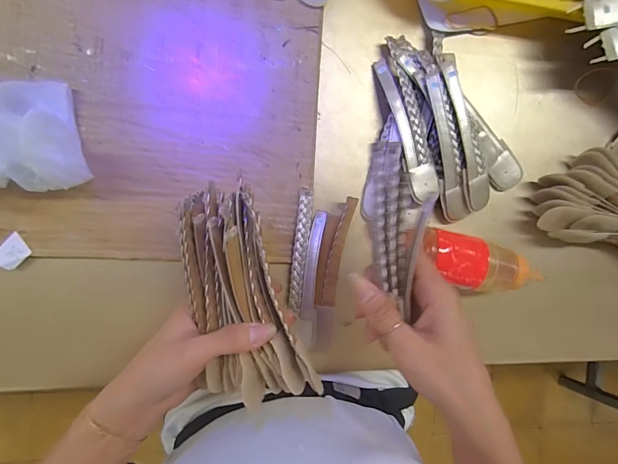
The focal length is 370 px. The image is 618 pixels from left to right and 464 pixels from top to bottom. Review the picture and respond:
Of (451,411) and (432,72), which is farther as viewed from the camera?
(432,72)

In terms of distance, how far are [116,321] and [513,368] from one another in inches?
50.98

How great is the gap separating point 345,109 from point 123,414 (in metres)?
0.311

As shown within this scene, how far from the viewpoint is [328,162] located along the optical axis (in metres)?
0.350

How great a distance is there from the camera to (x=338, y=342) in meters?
0.371

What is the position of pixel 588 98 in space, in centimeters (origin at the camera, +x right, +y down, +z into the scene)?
(29.3, -14.0, 38.3)

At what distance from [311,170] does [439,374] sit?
20.3cm

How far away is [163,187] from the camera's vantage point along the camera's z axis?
12.96 inches

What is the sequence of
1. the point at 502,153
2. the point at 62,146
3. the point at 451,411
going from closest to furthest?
the point at 451,411 < the point at 62,146 < the point at 502,153

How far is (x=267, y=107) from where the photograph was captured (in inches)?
13.12

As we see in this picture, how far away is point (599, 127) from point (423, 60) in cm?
21.5

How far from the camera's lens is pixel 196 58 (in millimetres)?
321

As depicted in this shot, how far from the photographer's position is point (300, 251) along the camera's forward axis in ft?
1.126

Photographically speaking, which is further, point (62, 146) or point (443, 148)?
point (443, 148)

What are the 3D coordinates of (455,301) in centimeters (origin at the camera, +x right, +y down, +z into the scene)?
(9.9, 4.6, 24.5)

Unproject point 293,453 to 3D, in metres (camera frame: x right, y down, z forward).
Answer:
(-0.010, 0.144, 0.237)

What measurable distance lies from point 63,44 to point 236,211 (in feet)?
0.705

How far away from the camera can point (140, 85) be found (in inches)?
12.49

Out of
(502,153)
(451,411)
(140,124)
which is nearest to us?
(451,411)

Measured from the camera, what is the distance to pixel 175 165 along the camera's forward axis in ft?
1.073

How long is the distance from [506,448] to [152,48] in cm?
41.0

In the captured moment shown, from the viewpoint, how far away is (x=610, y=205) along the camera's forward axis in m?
0.363

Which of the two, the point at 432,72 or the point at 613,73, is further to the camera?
the point at 613,73
